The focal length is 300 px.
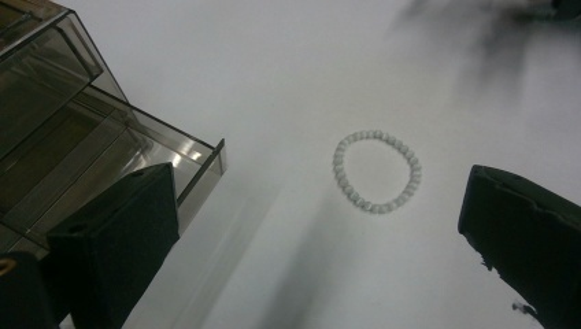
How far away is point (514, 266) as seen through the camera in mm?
72

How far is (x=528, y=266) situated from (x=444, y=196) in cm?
15.1

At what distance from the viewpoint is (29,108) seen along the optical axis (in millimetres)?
127

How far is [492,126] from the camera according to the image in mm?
244

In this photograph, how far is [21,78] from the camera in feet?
0.39

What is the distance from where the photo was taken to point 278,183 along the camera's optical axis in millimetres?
206

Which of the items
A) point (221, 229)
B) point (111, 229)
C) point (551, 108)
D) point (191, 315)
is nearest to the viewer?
point (111, 229)

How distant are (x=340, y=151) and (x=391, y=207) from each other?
53mm

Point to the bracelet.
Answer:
[377,170]

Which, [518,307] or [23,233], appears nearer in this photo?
[23,233]

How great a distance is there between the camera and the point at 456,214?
0.20 metres

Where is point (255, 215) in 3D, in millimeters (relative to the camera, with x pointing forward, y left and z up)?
(193, 23, -33)

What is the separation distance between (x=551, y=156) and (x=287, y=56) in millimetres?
231

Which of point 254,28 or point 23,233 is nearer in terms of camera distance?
point 23,233

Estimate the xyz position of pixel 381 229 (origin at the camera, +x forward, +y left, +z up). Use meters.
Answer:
(0.194, -0.059, -0.042)

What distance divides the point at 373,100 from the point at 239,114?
0.366 feet

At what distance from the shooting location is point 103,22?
10.79 inches

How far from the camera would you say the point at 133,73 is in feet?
0.81
